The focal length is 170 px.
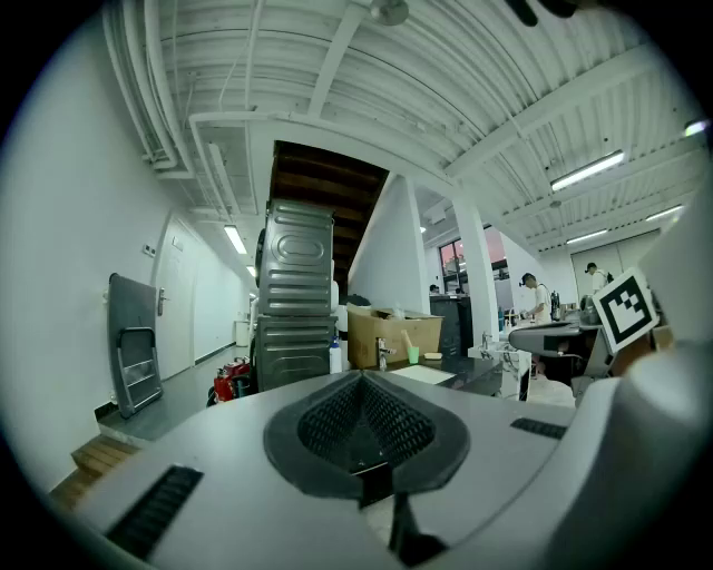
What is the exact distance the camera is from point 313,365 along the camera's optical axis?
1.037 meters

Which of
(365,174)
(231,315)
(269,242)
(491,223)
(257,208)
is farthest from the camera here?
(231,315)

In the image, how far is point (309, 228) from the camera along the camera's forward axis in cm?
118.3

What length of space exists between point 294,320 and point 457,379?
96.6 centimetres

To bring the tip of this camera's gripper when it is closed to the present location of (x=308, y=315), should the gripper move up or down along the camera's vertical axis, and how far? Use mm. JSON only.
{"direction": "down", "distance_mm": 141}

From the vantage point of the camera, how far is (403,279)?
1.747m

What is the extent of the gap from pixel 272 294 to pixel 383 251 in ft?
5.014

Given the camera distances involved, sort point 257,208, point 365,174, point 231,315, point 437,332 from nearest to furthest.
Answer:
point 437,332, point 365,174, point 257,208, point 231,315

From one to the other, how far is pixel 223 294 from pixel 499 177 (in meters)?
5.813

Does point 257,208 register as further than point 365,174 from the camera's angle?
Yes

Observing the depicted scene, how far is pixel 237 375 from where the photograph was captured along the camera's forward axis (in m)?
1.129

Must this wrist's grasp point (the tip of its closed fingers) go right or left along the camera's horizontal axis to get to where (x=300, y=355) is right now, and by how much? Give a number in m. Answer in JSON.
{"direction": "left", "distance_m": 0.400}

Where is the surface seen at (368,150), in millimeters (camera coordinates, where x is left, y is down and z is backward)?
(-74, -1354, -1408)

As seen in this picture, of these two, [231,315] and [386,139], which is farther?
[231,315]

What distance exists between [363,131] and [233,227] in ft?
8.091

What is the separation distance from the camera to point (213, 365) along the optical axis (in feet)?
7.133

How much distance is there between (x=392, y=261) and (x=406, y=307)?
23.29 inches

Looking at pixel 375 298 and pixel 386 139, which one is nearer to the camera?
pixel 386 139

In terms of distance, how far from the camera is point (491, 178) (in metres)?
1.884

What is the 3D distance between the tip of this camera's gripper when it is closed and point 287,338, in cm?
104.4

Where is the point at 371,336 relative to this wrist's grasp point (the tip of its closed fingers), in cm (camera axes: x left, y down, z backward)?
(-6.2, 27.3, -95.2)

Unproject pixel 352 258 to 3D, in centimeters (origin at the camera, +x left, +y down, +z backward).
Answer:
(13.2, -45.4, -271.7)

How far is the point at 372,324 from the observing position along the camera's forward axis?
3.504ft

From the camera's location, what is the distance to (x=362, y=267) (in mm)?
2712

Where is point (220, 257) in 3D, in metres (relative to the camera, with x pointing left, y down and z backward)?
(3.108, -0.639, -3.063)

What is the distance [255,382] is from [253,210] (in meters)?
2.518

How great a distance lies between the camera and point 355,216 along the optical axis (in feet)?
7.321
